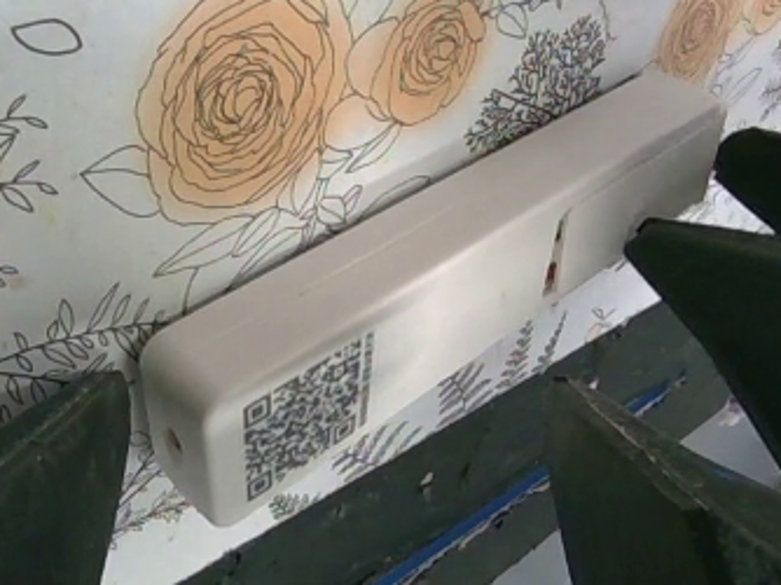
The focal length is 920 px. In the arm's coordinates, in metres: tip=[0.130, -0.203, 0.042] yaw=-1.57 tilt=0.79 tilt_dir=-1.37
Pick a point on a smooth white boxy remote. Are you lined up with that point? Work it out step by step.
Smooth white boxy remote: at (307, 356)
Going straight down, the gripper lands at: (310, 375)
Gap right in the image ~ 0.000 m
Gap up in the image ~ 0.004 m
Image right, in the arm's axes = (cos(yaw), sin(yaw)) = (cos(-1.57), sin(-1.57)) = (0.001, -1.000)
Image up, in the arm's axes = (-sin(yaw), cos(yaw)) = (1.000, 0.001)
Move = gap right * image right + gap up * image up = 0.000 * (0.001, -1.000) + 0.004 * (1.000, 0.001) = (0.004, 0.000) m
New position = tip + move = (0.130, -0.203) + (0.004, 0.000) = (0.134, -0.203) m
Length of the move = sqrt(0.004**2 + 0.000**2) = 0.004 m
Lined up (within 0.02 m)? 0.004 < 0.02, so yes
